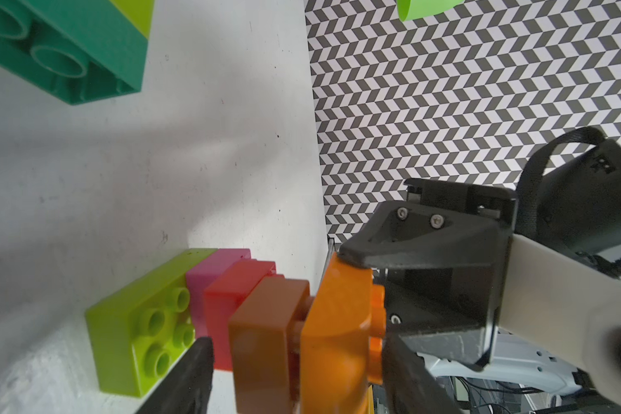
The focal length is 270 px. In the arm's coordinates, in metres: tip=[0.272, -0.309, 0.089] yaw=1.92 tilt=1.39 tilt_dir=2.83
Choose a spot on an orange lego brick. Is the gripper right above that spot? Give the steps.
Orange lego brick: at (343, 332)
Spot straight below the gripper: (164, 339)
Gap right in the picture ≈ -0.012 m (measured parallel to the ground, though from here the point appears right of the landing spot)
Gap up in the picture ≈ 0.003 m
Picture right, in the arm's axes = (cos(yaw), sin(yaw)) = (cos(1.92), sin(1.92)) = (-0.342, 0.940)
Picture up, in the arm's axes = (-sin(yaw), cos(yaw)) = (-0.940, -0.342)
Move = gap right × picture right + gap up × picture up = -0.012 × (-0.342, 0.940) + 0.003 × (-0.940, -0.342) = (0.001, -0.012) m
Target = tip + move = (0.272, -0.309) + (0.001, -0.012) = (0.273, -0.321) m
Distance to move = √(0.001² + (-0.012)²) = 0.012 m
Lined up (within 0.02 m)? 0.012 < 0.02, so yes
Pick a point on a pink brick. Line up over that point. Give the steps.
Pink brick: at (208, 270)
Spot straight below the gripper: (164, 339)
Gap right in the picture ≈ 0.014 m
Gap up in the picture ≈ 0.026 m
Picture right, in the arm's axes = (cos(yaw), sin(yaw)) = (cos(1.92), sin(1.92)) = (-0.342, 0.940)
Picture up, in the arm's axes = (-sin(yaw), cos(yaw)) = (-0.940, -0.342)
Move = gap right × picture right + gap up × picture up = 0.014 × (-0.342, 0.940) + 0.026 × (-0.940, -0.342) = (-0.029, 0.004) m
Target = tip + move = (0.272, -0.309) + (-0.029, 0.004) = (0.243, -0.305) m
Distance to move = √((-0.029)² + 0.004²) = 0.029 m
Lined up before moving (within 0.02 m)? 0.029 ≥ 0.02, so no
